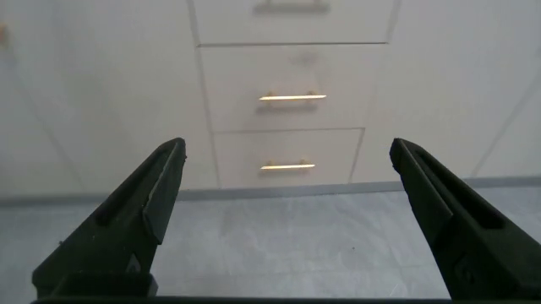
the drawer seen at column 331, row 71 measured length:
36.2 cm
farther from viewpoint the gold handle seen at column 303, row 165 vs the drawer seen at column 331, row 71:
the gold handle
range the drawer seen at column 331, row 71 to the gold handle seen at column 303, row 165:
25.1 cm
